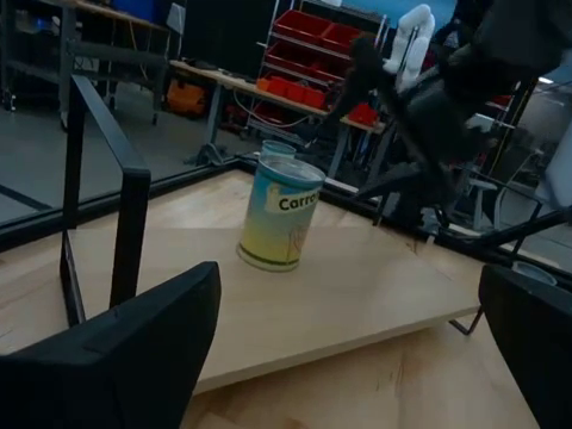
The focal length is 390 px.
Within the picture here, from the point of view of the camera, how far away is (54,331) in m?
0.316

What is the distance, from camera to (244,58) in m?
4.534

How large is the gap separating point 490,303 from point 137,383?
0.085 metres

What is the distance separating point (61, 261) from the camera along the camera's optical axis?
1.250 ft

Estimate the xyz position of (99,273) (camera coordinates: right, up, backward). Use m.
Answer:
(-0.151, -0.048, -0.328)

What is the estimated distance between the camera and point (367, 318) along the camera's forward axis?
0.359m

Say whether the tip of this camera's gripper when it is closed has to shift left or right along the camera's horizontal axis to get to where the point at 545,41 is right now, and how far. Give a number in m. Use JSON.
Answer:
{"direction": "right", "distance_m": 0.160}

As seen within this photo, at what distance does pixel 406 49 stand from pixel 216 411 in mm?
2936

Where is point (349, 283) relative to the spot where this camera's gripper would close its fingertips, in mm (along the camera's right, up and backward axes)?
(49, -54, -303)

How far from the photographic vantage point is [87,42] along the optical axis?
3691 mm

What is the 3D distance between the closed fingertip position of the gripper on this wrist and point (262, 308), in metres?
0.239

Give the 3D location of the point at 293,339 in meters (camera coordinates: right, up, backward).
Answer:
(0.007, -0.100, -0.309)

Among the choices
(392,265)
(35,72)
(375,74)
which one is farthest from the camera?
(35,72)

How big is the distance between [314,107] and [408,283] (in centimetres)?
306.8

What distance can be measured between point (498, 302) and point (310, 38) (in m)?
4.823

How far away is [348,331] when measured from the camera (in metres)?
0.336

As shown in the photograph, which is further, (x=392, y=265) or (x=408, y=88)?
(x=392, y=265)

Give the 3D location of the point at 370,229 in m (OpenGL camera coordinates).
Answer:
(0.127, -0.022, -0.572)

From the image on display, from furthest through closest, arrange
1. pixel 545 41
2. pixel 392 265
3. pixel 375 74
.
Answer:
pixel 392 265, pixel 375 74, pixel 545 41

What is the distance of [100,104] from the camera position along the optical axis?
0.248m

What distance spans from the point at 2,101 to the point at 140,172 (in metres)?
4.709

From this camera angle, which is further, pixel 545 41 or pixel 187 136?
pixel 187 136

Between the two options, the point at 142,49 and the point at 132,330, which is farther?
the point at 142,49

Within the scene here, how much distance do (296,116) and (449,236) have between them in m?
3.188

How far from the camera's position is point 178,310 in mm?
80

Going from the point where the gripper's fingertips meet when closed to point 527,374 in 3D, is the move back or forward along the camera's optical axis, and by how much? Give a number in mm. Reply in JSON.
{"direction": "back", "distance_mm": 25}

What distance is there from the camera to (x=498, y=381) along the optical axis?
39.0 centimetres
